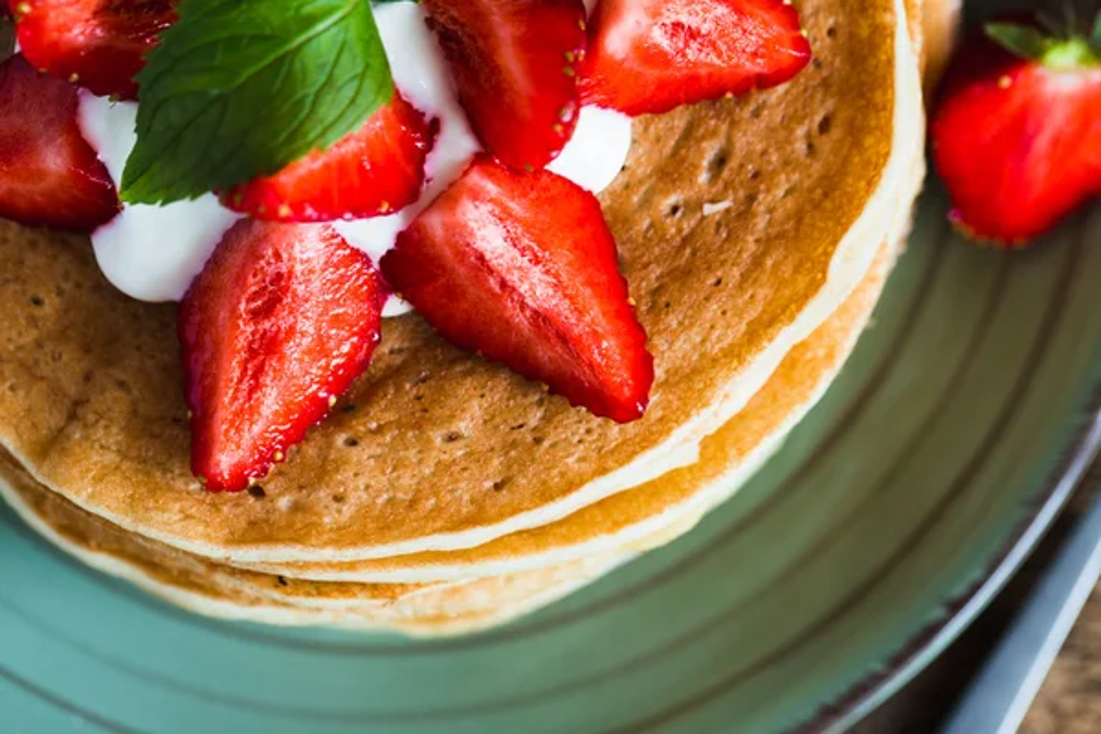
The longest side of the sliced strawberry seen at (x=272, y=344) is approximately 3.5 cm.
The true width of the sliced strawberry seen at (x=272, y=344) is 2.3 cm.
